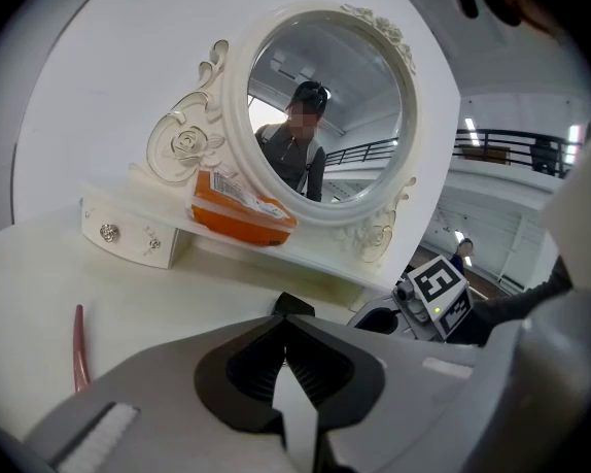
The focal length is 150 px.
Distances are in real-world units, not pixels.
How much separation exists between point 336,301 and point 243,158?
0.380 m

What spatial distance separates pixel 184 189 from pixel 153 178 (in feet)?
0.218

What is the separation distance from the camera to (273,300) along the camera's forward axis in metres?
0.258

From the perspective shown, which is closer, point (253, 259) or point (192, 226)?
point (192, 226)

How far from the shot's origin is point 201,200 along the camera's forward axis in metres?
0.143

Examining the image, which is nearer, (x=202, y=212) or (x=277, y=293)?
(x=202, y=212)

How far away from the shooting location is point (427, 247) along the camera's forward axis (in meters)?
4.199

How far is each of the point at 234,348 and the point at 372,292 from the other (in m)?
0.361

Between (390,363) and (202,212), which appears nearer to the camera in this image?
(390,363)

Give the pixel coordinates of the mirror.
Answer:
(321, 115)

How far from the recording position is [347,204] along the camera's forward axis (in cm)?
37.2

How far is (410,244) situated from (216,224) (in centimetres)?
70.2

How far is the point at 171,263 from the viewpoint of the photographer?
7.55 inches

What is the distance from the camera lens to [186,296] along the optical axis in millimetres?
168

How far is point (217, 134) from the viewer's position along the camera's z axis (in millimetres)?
238

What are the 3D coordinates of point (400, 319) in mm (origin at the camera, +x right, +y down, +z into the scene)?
(154, 120, 187)

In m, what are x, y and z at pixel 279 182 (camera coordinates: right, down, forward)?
(-0.030, -0.105, 0.293)

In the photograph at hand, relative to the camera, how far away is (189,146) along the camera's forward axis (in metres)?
0.212
